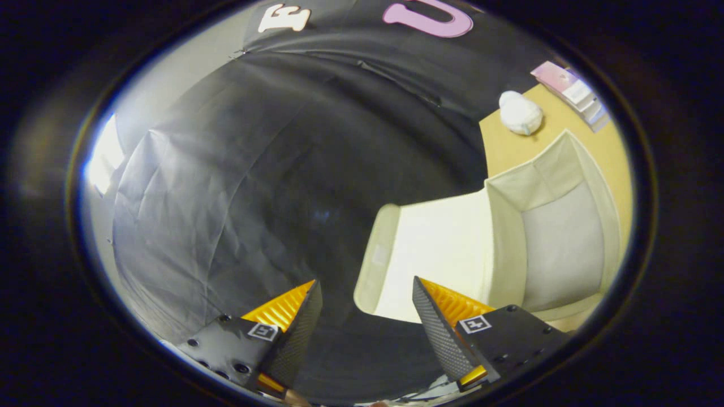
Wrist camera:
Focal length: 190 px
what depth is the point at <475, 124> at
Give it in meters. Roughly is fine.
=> The depth is 0.68 meters.
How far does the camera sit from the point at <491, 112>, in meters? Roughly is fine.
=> The point at <491, 112> sits about 0.57 meters away.
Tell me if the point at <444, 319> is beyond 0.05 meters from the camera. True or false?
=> True
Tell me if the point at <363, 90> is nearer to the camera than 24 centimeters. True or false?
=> False
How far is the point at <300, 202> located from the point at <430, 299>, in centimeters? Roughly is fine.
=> 46 centimeters or so.
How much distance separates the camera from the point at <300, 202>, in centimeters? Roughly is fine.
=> Maybe 49 centimeters.
